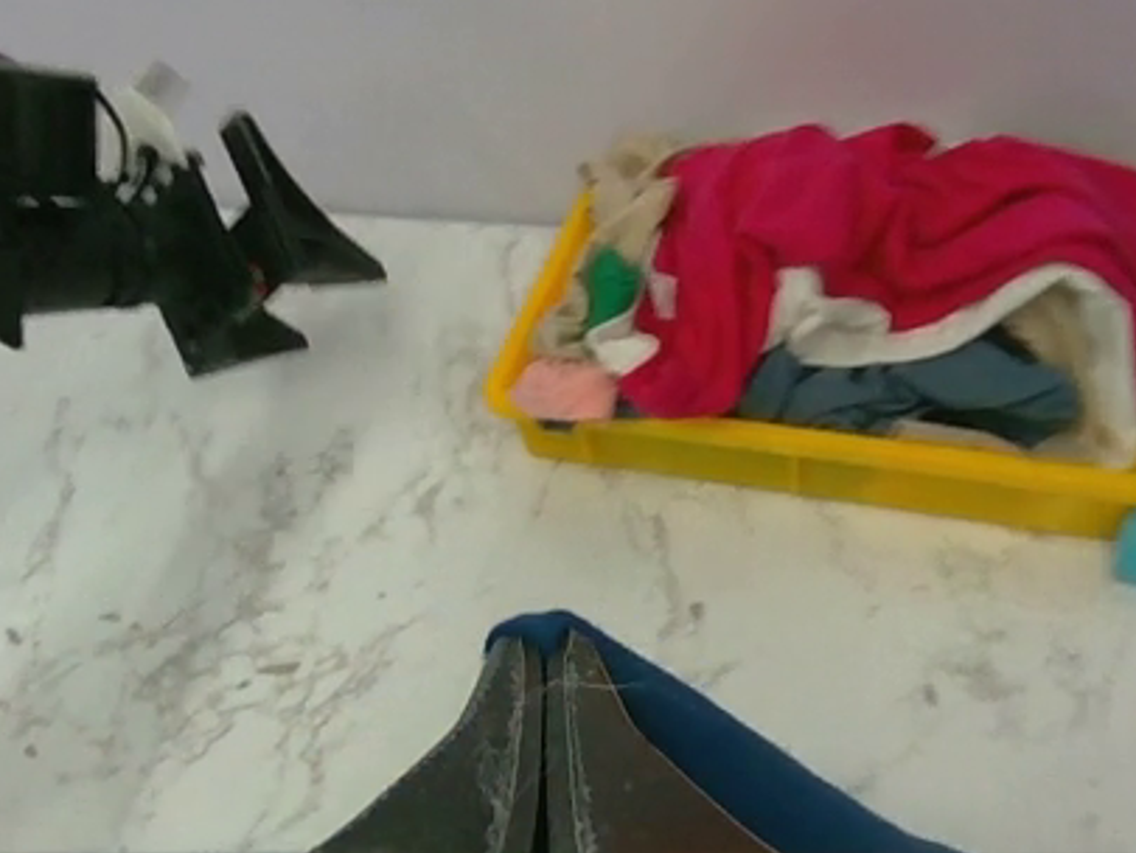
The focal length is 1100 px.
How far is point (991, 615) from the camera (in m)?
0.57
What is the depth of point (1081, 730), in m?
0.52
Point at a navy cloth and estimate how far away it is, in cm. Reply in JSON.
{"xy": [994, 388], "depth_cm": 55.1}
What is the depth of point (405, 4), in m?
0.73
